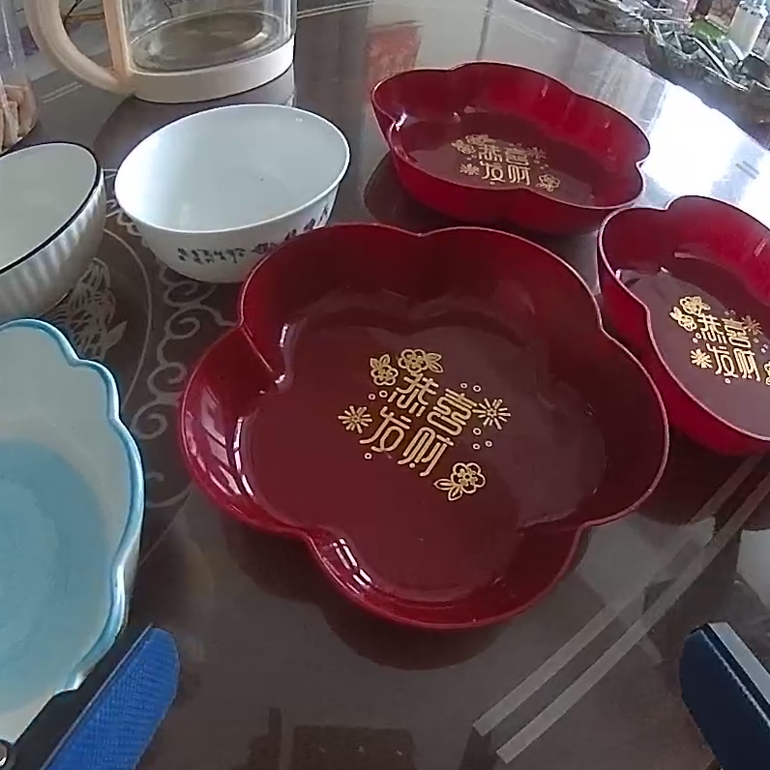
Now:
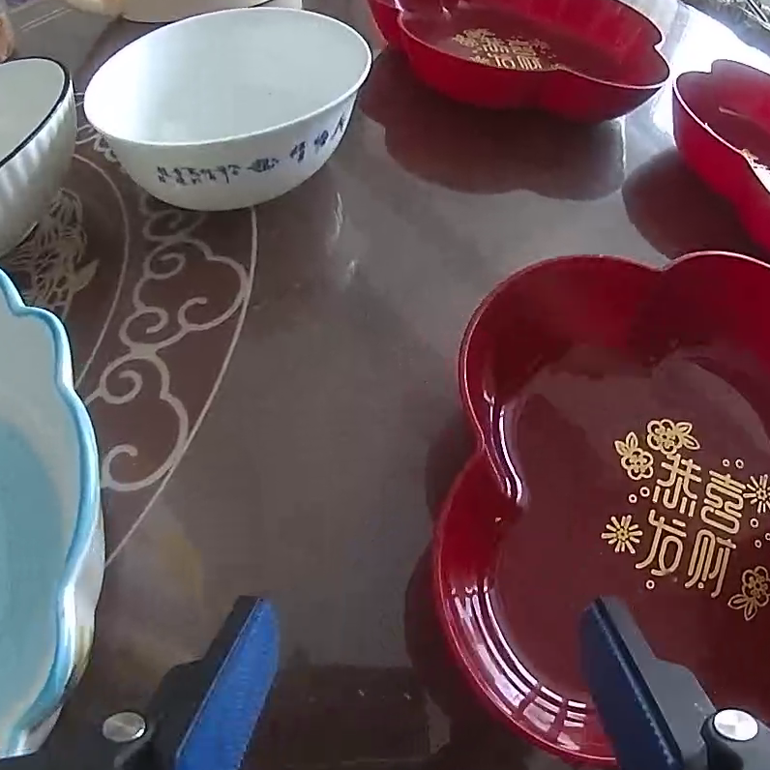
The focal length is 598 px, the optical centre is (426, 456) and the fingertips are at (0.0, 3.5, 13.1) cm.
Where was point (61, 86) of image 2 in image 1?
[94, 174]
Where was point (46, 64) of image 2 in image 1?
[78, 150]
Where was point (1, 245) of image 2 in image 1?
[44, 305]
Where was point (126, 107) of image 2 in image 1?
[148, 195]
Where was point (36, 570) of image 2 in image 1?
[81, 571]
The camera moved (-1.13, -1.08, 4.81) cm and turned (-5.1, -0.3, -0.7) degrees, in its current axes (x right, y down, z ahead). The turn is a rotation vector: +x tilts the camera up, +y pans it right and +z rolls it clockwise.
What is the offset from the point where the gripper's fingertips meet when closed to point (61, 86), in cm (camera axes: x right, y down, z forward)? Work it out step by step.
Same point in image 1: (94, 174)
Lens distortion: too large to triangulate
Depth by eye: about 17.0 cm
Right of the camera: about -14.5 cm
Down from the camera: about -14.7 cm
Offset = (right, down, depth) - fingertips = (-14.5, -14.7, 17.0) - (0.0, 3.5, 13.1) = (-14.5, -18.2, 3.9) cm
Between the fingers? no
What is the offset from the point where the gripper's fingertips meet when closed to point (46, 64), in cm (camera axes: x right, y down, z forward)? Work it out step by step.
Same point in image 1: (78, 150)
Lens distortion: too large to triangulate
Depth by eye: about 17.5 cm
Right of the camera: about -16.3 cm
Down from the camera: about -16.8 cm
Offset = (right, down, depth) - fingertips = (-16.3, -16.8, 17.5) - (0.0, 3.5, 13.1) = (-16.3, -20.3, 4.4) cm
Between the fingers? no
